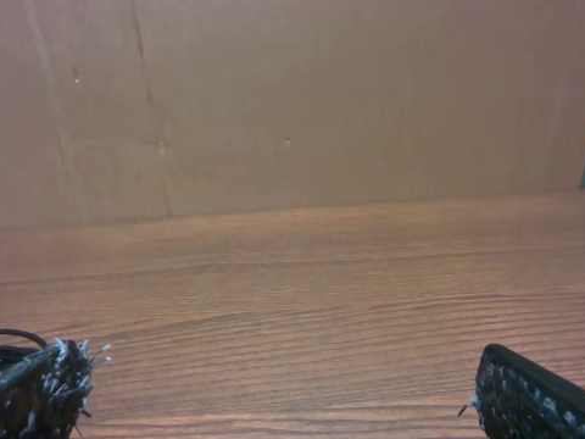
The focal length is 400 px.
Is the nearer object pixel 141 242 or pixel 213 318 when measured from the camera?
pixel 213 318

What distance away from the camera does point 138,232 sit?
1.965 ft

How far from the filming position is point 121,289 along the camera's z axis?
46.3cm

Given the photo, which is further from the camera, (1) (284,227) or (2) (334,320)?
(1) (284,227)

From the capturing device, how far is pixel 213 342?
37.4cm

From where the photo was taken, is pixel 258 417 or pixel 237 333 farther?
pixel 237 333

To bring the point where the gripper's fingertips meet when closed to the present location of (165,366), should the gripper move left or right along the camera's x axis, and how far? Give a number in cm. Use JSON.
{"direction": "left", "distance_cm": 11.1}

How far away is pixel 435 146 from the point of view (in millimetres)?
615

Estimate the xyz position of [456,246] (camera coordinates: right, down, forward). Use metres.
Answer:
(0.209, 0.035, 0.507)

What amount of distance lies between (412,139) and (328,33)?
20.1 centimetres

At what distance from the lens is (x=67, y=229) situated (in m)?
0.623

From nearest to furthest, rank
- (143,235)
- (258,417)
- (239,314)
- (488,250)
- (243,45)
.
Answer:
1. (258,417)
2. (239,314)
3. (488,250)
4. (243,45)
5. (143,235)

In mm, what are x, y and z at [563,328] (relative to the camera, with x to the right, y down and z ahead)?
(249, 100, 365)

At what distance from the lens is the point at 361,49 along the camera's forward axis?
551 mm

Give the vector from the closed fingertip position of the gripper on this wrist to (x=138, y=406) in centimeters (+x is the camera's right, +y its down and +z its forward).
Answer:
(-12.1, 11.4, 21.6)

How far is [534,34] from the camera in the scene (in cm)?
55.2

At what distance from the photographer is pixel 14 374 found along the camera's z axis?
0.237ft

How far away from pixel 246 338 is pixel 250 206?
0.301 m

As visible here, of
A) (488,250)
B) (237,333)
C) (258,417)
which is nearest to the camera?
(258,417)

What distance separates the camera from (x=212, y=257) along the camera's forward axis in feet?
1.694

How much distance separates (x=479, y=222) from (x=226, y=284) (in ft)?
1.199

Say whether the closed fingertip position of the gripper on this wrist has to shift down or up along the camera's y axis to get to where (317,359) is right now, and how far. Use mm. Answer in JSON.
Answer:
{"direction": "down", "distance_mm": 88}

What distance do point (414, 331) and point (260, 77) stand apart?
0.395 meters

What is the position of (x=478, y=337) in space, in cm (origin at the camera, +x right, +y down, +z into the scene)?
(16.9, 10.7, 36.0)

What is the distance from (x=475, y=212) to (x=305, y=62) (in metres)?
0.334

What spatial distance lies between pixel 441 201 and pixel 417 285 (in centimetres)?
24.8

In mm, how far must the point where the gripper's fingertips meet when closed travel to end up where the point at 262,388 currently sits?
250
